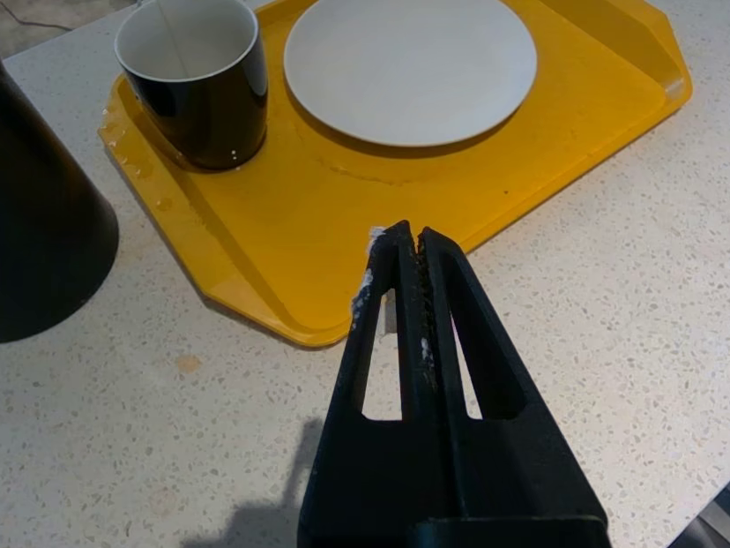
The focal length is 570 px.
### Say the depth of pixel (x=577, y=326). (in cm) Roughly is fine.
Close to 36 centimetres.

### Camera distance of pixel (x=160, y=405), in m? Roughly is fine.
I'd say 0.34 metres.

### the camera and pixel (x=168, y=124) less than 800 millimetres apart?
Yes.

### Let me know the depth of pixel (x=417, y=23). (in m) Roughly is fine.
0.49 metres.

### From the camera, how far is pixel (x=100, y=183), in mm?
Pixel (x=100, y=183) sits about 423 millimetres away.

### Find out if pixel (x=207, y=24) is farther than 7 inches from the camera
Yes.

